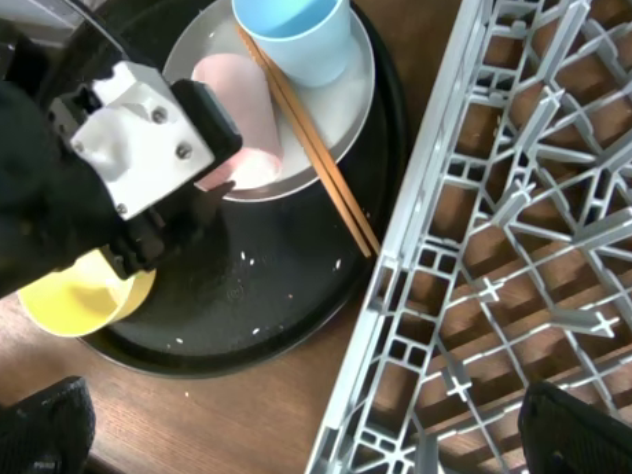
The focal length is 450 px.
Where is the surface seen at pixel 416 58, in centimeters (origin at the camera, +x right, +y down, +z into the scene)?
(8.0, -14.2, 35.8)

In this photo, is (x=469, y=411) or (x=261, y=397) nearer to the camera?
(x=469, y=411)

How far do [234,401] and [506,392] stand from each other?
0.666 ft

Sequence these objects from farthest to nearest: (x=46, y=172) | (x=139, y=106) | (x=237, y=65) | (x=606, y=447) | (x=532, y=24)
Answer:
(x=237, y=65)
(x=532, y=24)
(x=139, y=106)
(x=46, y=172)
(x=606, y=447)

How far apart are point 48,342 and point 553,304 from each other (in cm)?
42.2

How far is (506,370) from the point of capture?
308 mm

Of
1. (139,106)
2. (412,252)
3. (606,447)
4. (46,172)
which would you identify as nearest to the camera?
(606,447)

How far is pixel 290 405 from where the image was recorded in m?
0.344

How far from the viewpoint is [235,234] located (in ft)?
1.216

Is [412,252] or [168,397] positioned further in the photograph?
[168,397]

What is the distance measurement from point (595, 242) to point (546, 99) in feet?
0.313

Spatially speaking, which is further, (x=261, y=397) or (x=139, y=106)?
(x=261, y=397)

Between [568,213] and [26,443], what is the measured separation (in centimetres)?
31.2

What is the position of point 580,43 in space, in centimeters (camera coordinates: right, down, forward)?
(18.6, -13.6, 31.8)

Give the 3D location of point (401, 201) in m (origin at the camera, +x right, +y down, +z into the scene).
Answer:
(0.046, -0.019, 0.241)

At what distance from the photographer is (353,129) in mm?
347

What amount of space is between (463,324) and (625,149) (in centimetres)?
14.6

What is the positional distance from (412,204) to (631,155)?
0.138 meters

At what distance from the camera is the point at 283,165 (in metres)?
0.366

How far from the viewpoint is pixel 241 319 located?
359 mm

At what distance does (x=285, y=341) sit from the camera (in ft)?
1.108

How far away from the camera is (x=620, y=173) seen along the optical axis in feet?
0.989

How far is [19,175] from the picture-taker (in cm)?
14.8
